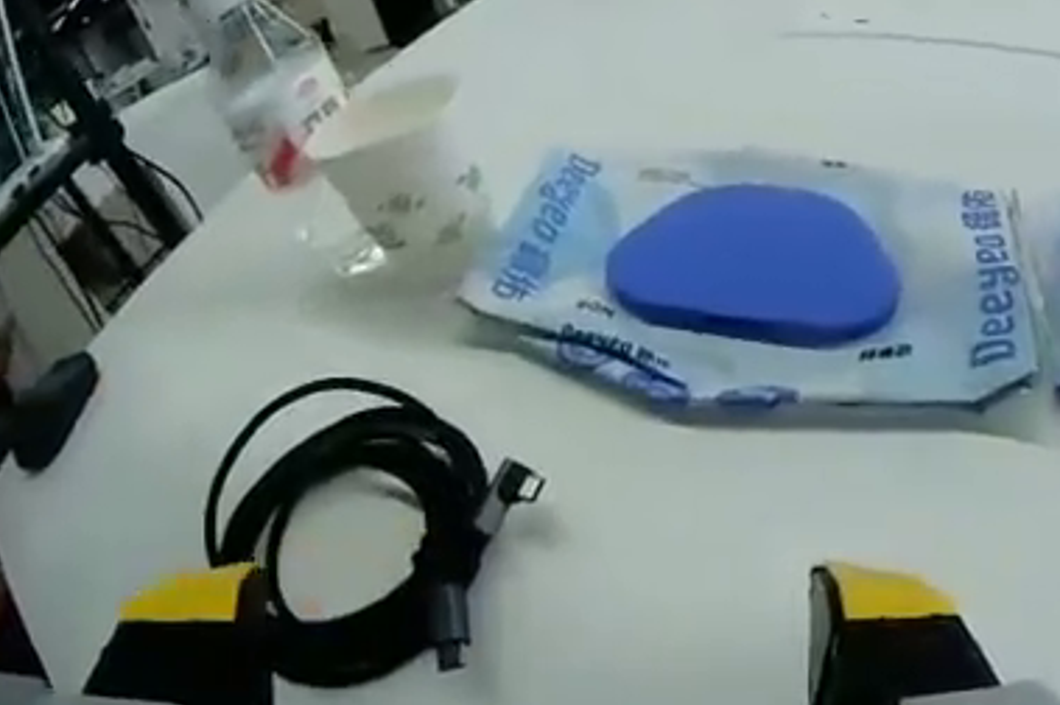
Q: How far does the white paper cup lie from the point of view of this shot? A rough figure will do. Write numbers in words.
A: Twenty-three centimetres
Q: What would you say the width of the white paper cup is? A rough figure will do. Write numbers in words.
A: Six centimetres
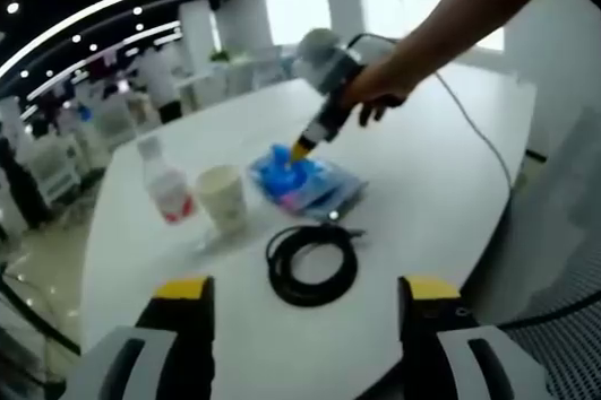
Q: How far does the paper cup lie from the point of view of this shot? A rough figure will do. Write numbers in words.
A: Thirty centimetres
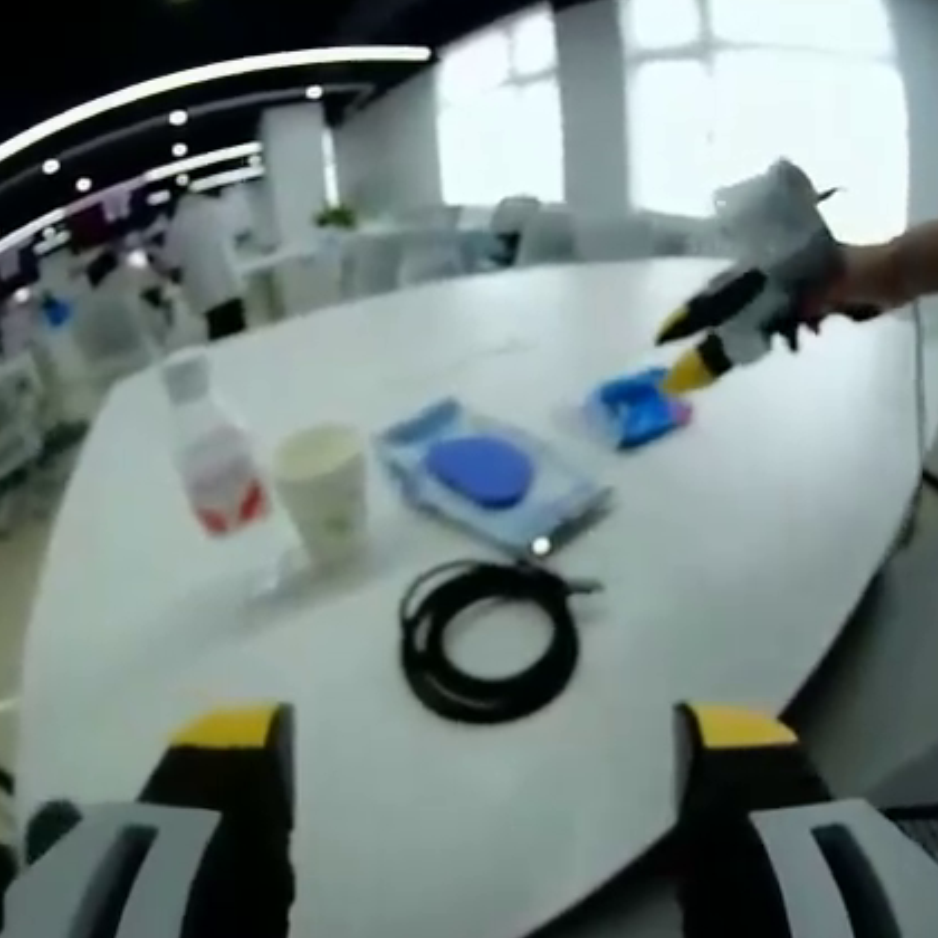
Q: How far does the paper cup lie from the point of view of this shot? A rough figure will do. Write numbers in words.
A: Thirty centimetres
